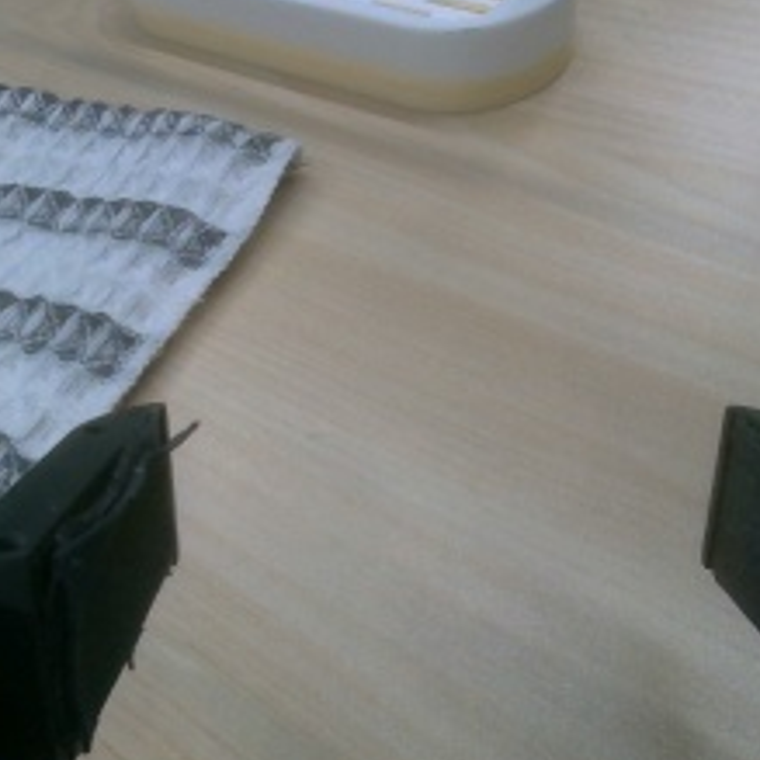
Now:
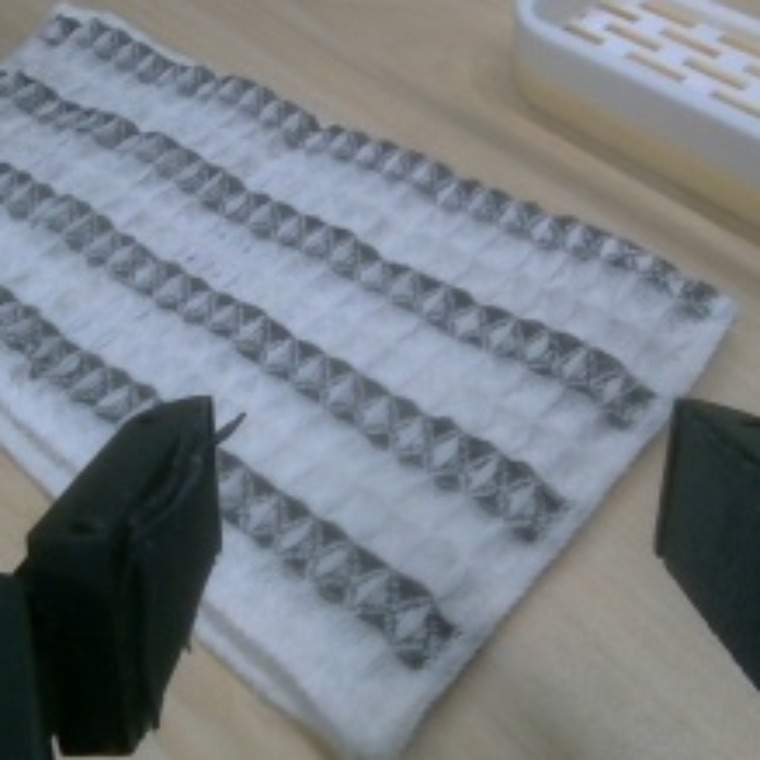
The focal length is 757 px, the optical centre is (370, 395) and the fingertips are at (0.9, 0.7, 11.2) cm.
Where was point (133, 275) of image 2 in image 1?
out of view
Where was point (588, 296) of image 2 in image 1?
[166, 167]
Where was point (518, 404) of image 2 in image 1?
[102, 268]
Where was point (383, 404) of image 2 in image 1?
out of view
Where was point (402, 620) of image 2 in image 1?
out of view
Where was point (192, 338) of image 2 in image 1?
out of view
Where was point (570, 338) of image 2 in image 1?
[149, 204]
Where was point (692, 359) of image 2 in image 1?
[257, 196]
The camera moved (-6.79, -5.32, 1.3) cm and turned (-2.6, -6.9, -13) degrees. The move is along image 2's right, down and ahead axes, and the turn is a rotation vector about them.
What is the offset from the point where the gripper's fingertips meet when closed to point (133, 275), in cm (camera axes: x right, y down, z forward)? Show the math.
In image 1: out of view, so can't triangulate
Estimated depth: about 21.7 cm
Right of the camera = (x - centre x) * depth / focal length = (133 - 370) * 21.7 / 757 = -6.8 cm
Down from the camera = (y - centre y) * depth / focal length = (275 - 395) * 21.7 / 757 = -3.4 cm
From the fingertips = (right, down, depth) - fingertips = (-6.8, -3.4, 21.7) - (0.9, 0.7, 11.2) = (-7.7, -4.1, 10.5) cm
If I closed now, would that point be between the fingertips? no
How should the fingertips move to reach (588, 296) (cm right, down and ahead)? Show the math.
In image 1: (166, 167)
Lens distortion: small
Without the rotation = (166, 167) rotated by (2.6, 6.9, 13) degrees = (317, 104)
Disparity in x = 317 - 588 = -271 px
Pixels from centre = 317 - 370 = -53 px
Depth = (focal length * move right - pixels from centre * move ahead) / disparity = (757 * (-6.79) - (-53) * 1.3) / (-271) = (-5140.03 - (-68.9)) / (-271) = -5071.13 / (-271) = 18.7 cm
Right of the camera = (x - centre x) * depth / focal length = (588 - 370) * 18.7 / 757 = 5.4 cm
Down from the camera = (y - centre y) * depth / focal length = (296 - 395) * 18.7 / 757 = -2.4 cm
From the fingertips = (right, down, depth) - fingertips = (5.4, -2.4, 18.7) - (0.9, 0.7, 11.2) = (4.5, -3.1, 7.5) cm
If I closed now, would that point be between the fingertips? no
